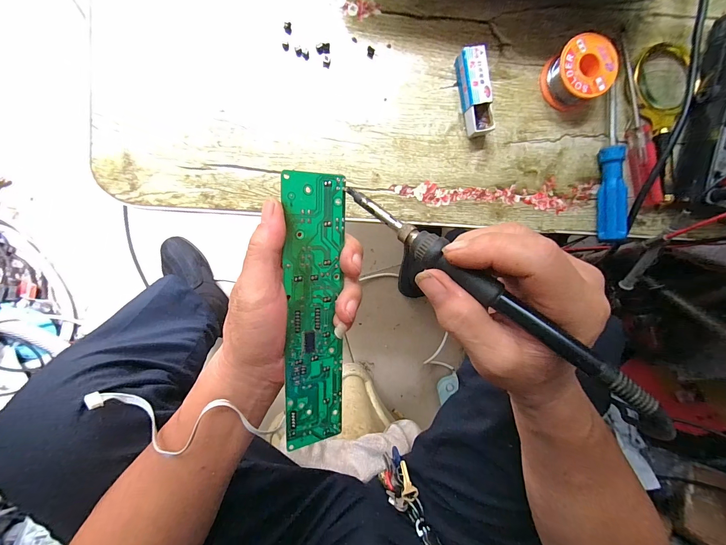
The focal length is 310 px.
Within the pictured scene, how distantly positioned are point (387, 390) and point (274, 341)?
26.71 inches

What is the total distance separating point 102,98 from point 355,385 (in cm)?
64.7

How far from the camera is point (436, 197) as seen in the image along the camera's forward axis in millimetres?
300

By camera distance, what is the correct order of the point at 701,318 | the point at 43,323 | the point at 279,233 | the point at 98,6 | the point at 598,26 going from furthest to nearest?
1. the point at 43,323
2. the point at 701,318
3. the point at 598,26
4. the point at 98,6
5. the point at 279,233

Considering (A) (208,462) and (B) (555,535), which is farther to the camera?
(B) (555,535)

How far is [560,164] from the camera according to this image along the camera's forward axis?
310 mm

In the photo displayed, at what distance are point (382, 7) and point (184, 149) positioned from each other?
222mm

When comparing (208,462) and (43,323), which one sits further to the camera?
(43,323)

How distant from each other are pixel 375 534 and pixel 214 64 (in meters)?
0.533

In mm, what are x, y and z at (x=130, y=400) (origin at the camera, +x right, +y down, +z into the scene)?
(-190, 105, 252)

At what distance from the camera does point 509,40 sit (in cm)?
29.5

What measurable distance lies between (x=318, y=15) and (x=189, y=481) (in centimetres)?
39.6

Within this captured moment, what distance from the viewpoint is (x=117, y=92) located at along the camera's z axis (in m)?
0.265

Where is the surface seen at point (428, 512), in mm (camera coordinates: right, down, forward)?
(81, 297, 381)

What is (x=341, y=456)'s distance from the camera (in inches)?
20.17

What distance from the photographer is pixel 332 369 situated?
245 mm

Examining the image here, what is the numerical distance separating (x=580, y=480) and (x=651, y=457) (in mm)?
732

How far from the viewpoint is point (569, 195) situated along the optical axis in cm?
31.3

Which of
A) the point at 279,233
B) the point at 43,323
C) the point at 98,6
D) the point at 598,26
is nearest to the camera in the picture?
the point at 279,233

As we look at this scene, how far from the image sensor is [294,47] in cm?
27.6

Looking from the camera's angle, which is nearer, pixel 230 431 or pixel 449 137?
pixel 230 431

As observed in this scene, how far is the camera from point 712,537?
583 millimetres

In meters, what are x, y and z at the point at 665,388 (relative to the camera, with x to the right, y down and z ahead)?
(0.681, 0.260, 0.693)
